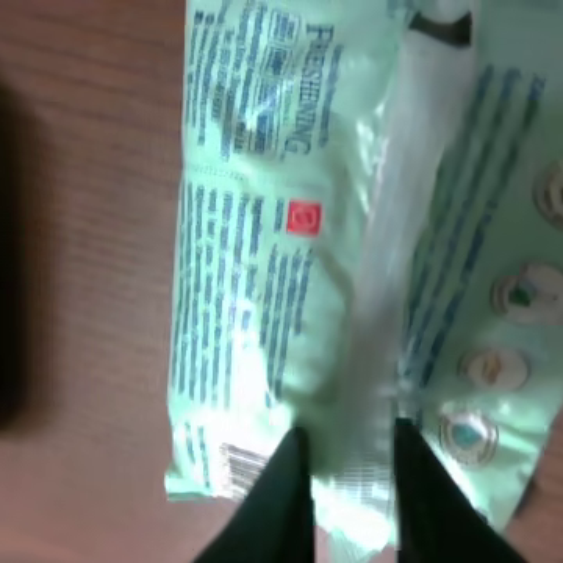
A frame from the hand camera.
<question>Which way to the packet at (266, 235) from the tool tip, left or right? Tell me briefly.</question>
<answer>Relative to the end effector, the packet at (266, 235) falls on the left.</answer>
